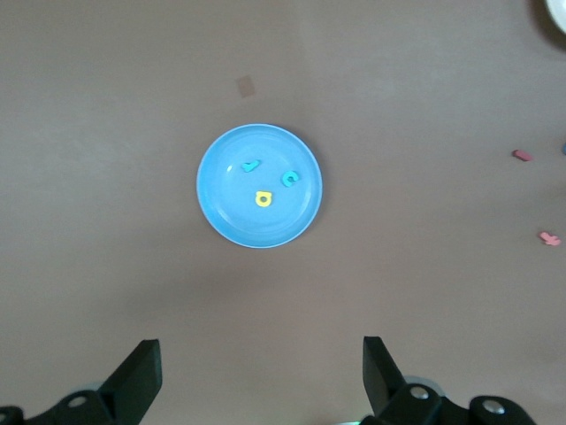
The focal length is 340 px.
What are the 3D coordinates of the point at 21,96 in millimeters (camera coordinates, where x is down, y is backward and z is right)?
(-193, -549, -427)

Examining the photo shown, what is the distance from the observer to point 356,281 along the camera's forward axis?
593 mm

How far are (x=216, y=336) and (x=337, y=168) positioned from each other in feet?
1.216

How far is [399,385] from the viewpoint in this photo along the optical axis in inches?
4.45

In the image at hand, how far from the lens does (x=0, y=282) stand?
621mm

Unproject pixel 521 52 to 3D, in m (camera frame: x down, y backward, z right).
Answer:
(-0.244, -0.507, 0.351)

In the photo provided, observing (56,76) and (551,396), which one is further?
(551,396)

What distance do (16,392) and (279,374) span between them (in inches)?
20.50

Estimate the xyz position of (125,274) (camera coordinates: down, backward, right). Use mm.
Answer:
(104, -609, -287)

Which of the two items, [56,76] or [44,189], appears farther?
[44,189]

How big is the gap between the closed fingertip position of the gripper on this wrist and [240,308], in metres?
0.466

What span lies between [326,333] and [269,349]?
11.0 centimetres

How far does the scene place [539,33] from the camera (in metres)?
0.501

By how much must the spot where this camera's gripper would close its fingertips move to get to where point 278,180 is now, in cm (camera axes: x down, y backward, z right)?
(-12.1, -39.2, -0.2)

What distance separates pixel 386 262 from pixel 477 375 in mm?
281

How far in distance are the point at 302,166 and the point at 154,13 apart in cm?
32.2

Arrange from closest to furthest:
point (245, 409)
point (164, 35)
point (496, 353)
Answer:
point (164, 35)
point (496, 353)
point (245, 409)

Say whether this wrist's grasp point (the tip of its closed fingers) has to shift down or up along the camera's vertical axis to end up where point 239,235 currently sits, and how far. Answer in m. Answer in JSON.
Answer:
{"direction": "up", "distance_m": 0.031}

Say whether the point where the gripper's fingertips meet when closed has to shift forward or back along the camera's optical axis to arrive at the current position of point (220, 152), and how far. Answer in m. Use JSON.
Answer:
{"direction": "forward", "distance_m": 0.379}

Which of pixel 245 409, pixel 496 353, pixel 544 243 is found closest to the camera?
pixel 544 243

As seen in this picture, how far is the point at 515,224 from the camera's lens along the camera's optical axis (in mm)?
561

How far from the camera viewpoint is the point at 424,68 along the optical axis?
1.695ft

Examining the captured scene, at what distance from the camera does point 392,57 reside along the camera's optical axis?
0.515 metres

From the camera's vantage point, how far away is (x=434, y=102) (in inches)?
20.72

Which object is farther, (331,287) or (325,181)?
(331,287)

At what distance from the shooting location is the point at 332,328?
24.18 inches
